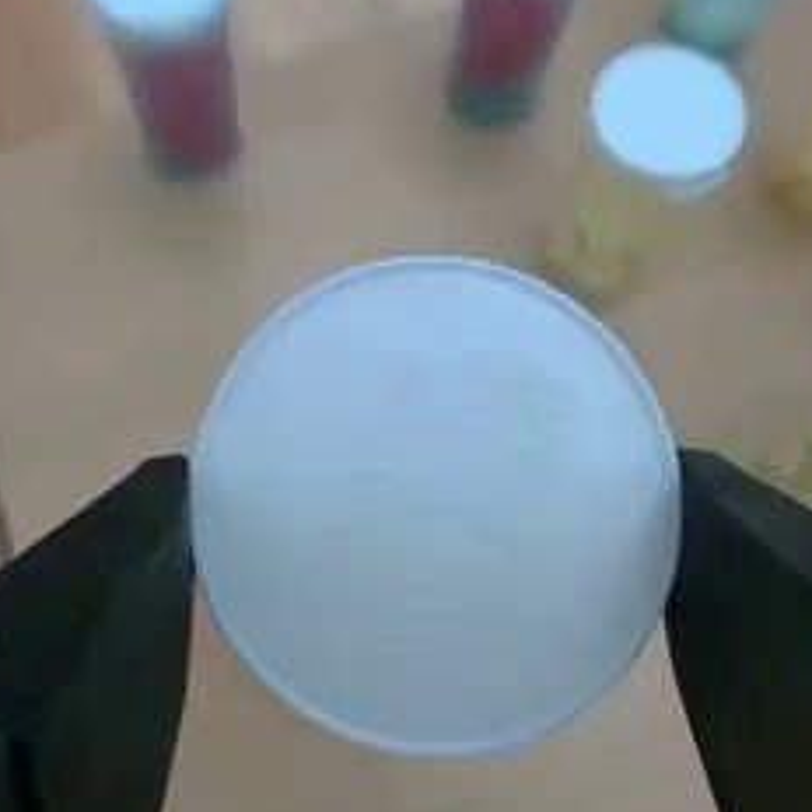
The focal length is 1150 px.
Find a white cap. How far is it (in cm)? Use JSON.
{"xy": [439, 484], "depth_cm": 9.9}
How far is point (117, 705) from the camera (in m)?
0.08
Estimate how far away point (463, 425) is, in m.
0.10
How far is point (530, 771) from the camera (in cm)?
21.1
